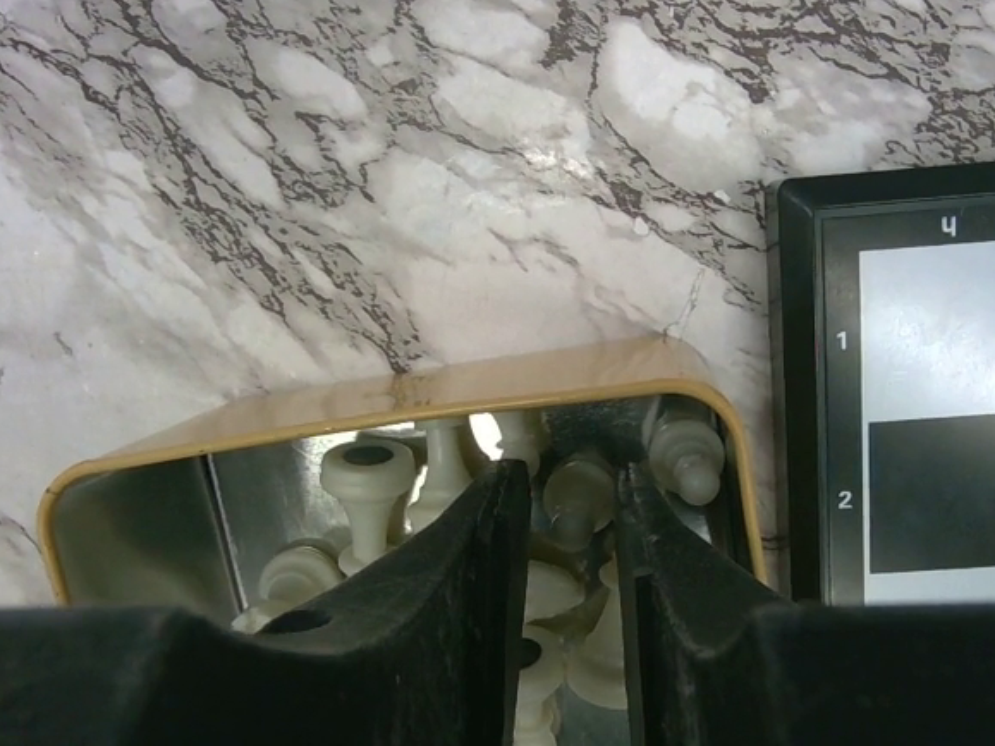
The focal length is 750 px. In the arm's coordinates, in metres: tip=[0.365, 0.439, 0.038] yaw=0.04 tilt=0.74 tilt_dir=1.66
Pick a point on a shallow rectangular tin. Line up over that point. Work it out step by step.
Shallow rectangular tin: pixel (380, 401)
Going straight down, the gripper lands at: (571, 470)
Error right in the image ≈ -0.030 m
Error up in the image ≈ 0.019 m
Image right, in the arm's axes = (cos(yaw), sin(yaw)) = (cos(0.04), sin(0.04)) = (0.999, 0.040)
Image up, in the arm's axes = (-sin(yaw), cos(yaw)) = (-0.040, 0.999)
Move = error right × image right + error up × image up = -0.030 × (0.999, 0.040) + 0.019 × (-0.040, 0.999) = (-0.031, 0.018) m
Goal = tip + move = (0.365, 0.439) + (-0.031, 0.018) = (0.334, 0.457) m
Length of the move = √((-0.031)² + 0.018²) = 0.036 m
Lined up before the move (within 0.02 m)? 0.036 ≥ 0.02, so no
